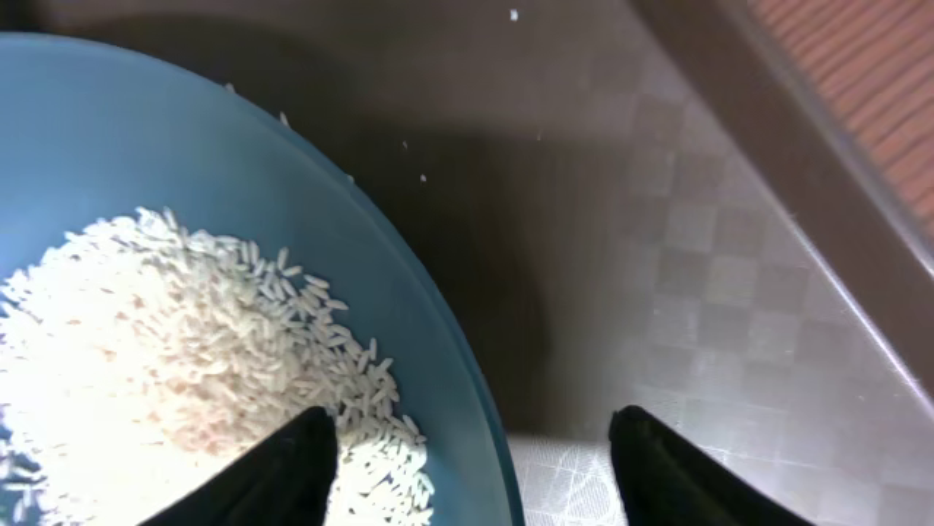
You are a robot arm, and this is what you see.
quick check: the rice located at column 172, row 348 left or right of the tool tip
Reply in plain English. Relative to the gripper, the rice located at column 172, row 348 is on the left.
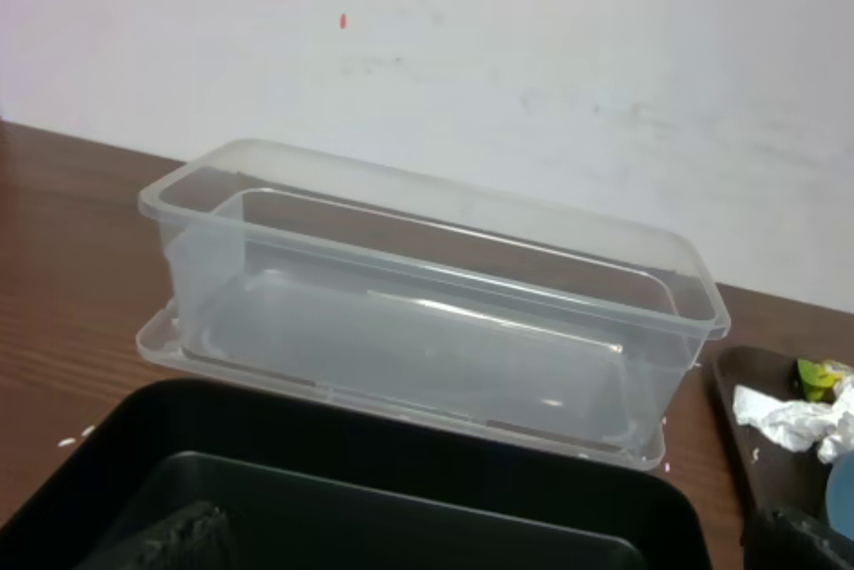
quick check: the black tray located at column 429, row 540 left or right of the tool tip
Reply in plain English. Relative to the gripper, the black tray located at column 429, row 540 is on the left.
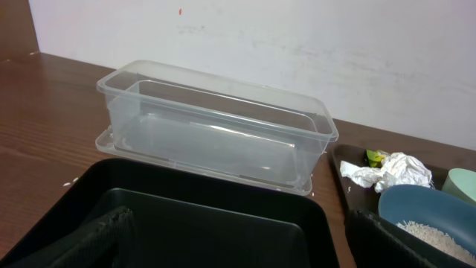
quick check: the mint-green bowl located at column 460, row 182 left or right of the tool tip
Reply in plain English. Relative to the gripper, the mint-green bowl is on the right.
